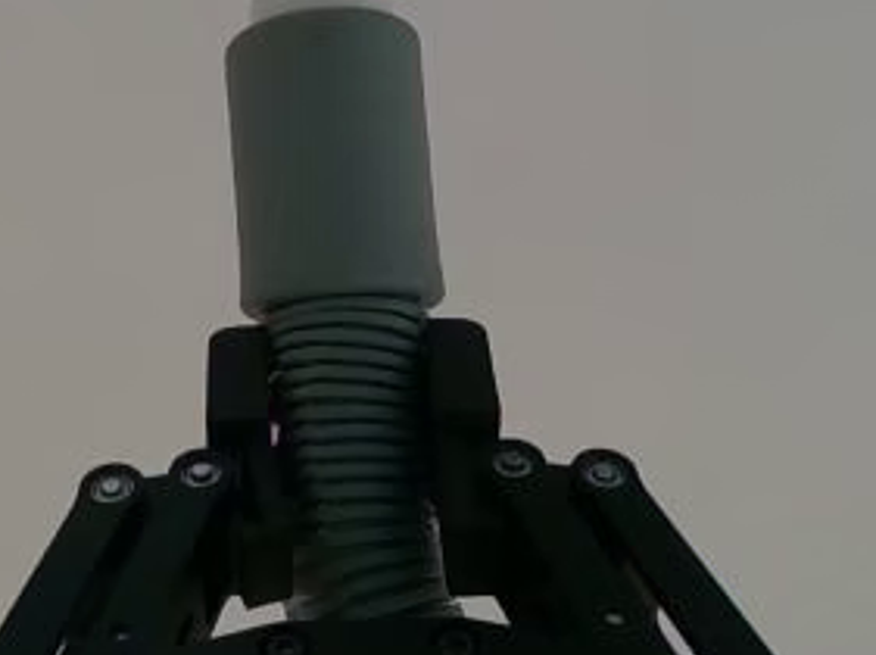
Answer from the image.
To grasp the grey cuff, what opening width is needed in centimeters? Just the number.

2.7

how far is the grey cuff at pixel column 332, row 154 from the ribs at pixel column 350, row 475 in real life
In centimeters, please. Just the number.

4.2

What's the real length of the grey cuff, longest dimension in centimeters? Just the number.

3.9

